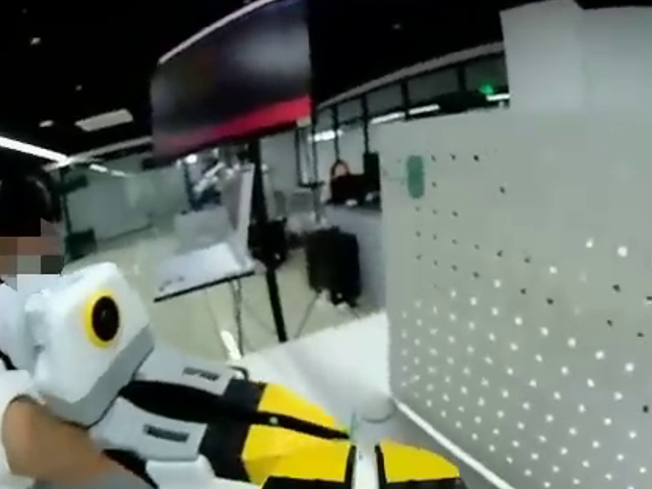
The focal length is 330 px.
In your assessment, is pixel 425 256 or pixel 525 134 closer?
pixel 525 134

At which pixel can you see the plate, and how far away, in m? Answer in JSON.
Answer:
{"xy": [641, 356], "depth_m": 0.131}

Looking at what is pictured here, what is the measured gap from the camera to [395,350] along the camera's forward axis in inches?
15.98

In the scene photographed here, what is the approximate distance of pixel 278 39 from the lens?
607mm

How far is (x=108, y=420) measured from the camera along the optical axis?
0.12 metres

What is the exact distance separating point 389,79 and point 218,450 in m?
4.98

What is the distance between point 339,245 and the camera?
8.611 feet

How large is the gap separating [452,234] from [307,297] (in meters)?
2.86

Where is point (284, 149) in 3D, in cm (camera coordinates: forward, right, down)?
(526.7, -69.7, -155.8)

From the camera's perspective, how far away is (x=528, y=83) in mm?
2150

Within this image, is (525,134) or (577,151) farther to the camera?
(525,134)

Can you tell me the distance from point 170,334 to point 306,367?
8.215ft

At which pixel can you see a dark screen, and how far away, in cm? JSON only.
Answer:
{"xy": [234, 66], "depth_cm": 67.5}

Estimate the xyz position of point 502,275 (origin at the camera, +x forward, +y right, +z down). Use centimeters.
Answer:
(24.2, 14.3, 2.2)

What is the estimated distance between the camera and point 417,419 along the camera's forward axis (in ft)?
1.27

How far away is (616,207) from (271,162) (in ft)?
17.49

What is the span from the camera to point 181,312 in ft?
10.04

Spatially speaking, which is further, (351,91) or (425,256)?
(351,91)

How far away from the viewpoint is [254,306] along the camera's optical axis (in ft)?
9.80
